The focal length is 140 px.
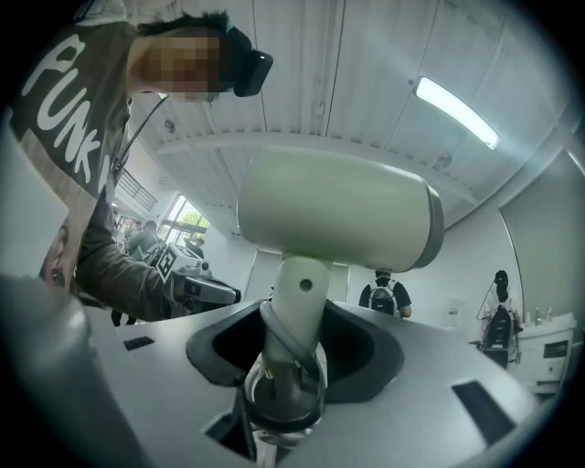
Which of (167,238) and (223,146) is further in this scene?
(167,238)

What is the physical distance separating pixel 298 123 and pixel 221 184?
193.4 cm

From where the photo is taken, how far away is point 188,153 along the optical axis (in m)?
1.86

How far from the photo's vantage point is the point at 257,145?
1503mm

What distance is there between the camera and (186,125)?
1.39m

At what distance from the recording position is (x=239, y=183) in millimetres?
2443

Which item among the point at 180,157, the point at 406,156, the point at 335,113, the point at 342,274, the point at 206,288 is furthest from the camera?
the point at 342,274

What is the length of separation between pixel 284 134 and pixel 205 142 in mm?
1098

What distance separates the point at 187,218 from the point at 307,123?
6.89 meters

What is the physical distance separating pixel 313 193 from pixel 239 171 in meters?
2.52

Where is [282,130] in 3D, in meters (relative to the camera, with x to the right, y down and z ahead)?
(-0.125, -1.230, 1.437)

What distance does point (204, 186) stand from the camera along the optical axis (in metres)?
2.67

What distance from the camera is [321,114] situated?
3.907 feet

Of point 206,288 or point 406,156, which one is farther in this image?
point 406,156

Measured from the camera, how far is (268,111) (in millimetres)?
1253

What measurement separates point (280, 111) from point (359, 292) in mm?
5269

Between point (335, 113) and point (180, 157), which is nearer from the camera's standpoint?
point (335, 113)

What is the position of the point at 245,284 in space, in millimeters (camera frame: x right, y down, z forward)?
(-1630, 1773, 4409)

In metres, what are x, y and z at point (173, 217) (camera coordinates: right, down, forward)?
(-6.167, -0.803, 5.777)

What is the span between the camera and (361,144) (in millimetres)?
1394

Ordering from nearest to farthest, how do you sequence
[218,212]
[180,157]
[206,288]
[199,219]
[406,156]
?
[206,288] → [406,156] → [180,157] → [218,212] → [199,219]

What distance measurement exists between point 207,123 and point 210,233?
451.2cm

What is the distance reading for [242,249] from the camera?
16.025 feet
